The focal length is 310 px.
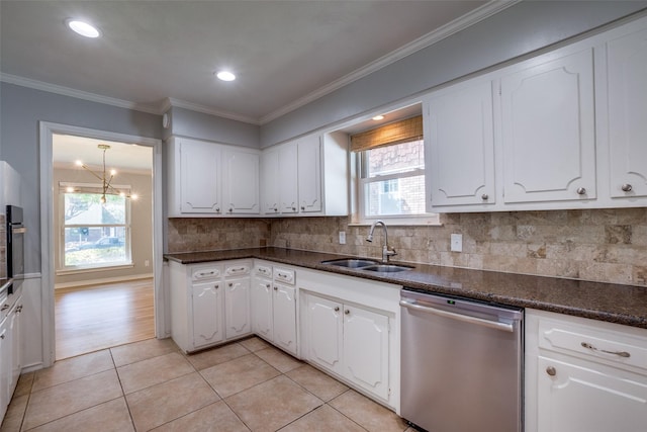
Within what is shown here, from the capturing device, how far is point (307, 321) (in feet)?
8.49

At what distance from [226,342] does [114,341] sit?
49.0 inches

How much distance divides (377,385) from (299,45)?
239 cm

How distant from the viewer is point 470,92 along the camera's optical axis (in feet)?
6.18

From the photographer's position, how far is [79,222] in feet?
20.0

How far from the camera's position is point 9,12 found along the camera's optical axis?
1.78 metres

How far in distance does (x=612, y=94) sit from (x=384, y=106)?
1325mm

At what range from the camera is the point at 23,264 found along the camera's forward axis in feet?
8.26

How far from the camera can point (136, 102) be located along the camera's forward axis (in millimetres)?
3123

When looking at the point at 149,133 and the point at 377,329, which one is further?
the point at 149,133

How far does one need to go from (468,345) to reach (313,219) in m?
2.17

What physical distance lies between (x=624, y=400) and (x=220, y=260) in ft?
9.34

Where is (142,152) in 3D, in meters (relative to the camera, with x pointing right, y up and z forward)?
(-2.93, 1.03, 4.98)

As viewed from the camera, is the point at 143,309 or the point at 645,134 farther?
the point at 143,309

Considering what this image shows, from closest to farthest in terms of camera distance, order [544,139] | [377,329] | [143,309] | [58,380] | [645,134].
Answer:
[645,134], [544,139], [377,329], [58,380], [143,309]

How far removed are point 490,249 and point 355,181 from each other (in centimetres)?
143

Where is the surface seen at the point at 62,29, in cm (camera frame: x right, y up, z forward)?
(-165, 117, 195)

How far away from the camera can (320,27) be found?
1979 mm

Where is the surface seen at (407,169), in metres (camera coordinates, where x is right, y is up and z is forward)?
(0.73, 0.40, 2.67)

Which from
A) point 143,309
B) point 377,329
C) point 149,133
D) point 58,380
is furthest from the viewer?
point 143,309

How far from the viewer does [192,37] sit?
206 cm

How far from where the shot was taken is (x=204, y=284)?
296 centimetres

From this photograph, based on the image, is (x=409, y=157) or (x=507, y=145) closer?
(x=507, y=145)
